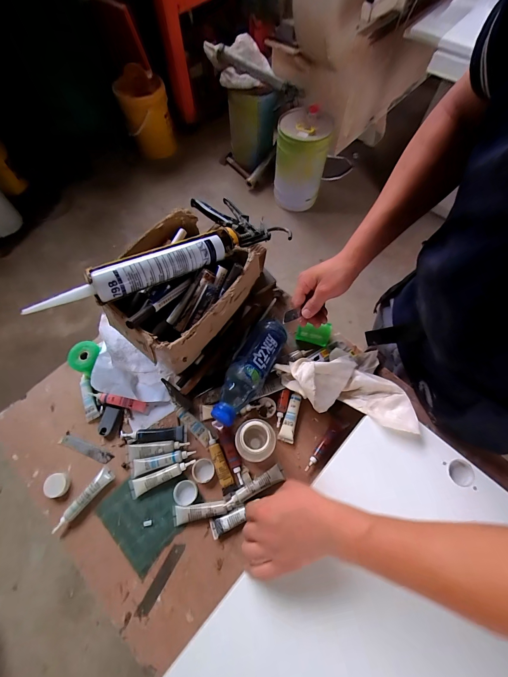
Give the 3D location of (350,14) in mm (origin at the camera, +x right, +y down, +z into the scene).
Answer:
(525, -1766, 1534)

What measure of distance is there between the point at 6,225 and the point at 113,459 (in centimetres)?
178.0

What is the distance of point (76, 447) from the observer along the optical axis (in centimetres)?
48.2

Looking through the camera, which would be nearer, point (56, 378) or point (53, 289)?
point (56, 378)

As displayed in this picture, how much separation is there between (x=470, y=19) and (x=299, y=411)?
1469mm

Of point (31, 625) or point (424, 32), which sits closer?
point (31, 625)

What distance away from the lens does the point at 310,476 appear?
46.0 centimetres

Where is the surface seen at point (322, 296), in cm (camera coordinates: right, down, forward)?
(10.4, -6.4, 43.0)

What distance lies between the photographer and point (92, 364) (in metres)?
0.48

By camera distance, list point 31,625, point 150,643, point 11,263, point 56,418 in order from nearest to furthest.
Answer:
point 150,643, point 56,418, point 31,625, point 11,263

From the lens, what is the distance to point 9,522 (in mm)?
1020

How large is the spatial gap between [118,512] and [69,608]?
899 millimetres

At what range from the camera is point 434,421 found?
0.49 meters

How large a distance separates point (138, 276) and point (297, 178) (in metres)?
1.71

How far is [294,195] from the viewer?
1833 millimetres

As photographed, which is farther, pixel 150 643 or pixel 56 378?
pixel 56 378

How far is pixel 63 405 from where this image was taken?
50.7 cm

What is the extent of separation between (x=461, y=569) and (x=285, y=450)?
10.80 inches

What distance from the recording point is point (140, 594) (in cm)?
40.2

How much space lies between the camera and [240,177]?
7.159 ft

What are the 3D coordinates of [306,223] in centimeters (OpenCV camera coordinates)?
(36.2, -78.8, 193.8)

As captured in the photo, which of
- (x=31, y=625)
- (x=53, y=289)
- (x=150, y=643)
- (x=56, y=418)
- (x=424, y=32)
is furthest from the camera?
(x=53, y=289)

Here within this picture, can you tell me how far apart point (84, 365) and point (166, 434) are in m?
0.18
